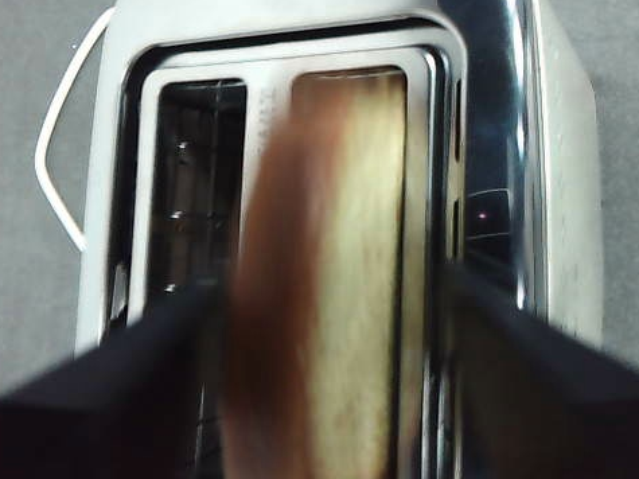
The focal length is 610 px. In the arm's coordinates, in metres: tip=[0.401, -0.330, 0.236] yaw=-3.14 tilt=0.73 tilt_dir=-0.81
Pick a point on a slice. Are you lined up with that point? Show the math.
Slice: at (326, 279)
Spot straight below the gripper: (352, 278)
Gap right in the image ≈ -0.005 m
Gap up in the image ≈ 0.000 m
Image right, in the arm's axes = (cos(yaw), sin(yaw)) = (cos(-3.14), sin(-3.14)) = (-1.000, -0.002)
Image up, in the arm's axes = (-sin(yaw), cos(yaw)) = (0.002, -1.000)
Move = gap right × image right + gap up × image up = -0.005 × (-1.000, -0.002) + 0.000 × (0.002, -1.000) = (0.005, 0.000) m
New position = tip + move = (0.401, -0.330) + (0.005, 0.000) = (0.406, -0.330) m
Distance to move = √(0.005² + 0.000²) = 0.005 m
Lined up (within 0.02 m)? 0.005 < 0.02, so yes
